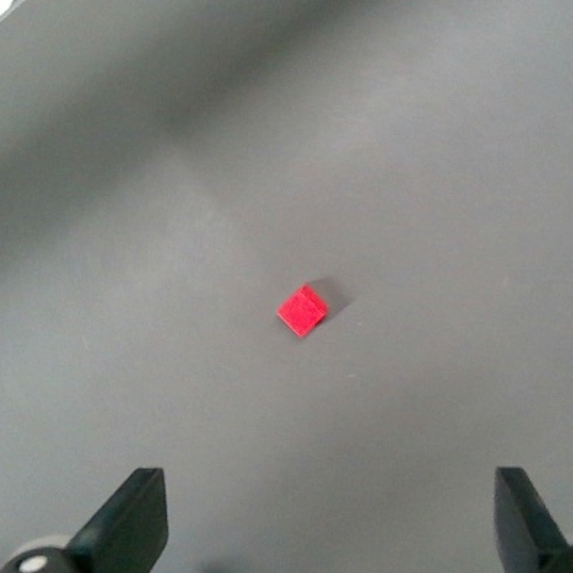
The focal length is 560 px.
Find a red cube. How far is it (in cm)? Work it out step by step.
Pixel: (305, 309)
Edges: (288, 326), (318, 296)
Size in pixels = √((318 − 288)² + (326 − 296)²) = 42 px
True size ≈ 4.5 cm
Distance = focal length × true size / size in pixels = 560 × 4.5 / 42 = 60.0 cm
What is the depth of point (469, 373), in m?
0.60
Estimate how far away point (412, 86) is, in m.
0.55
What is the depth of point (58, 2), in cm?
51.2
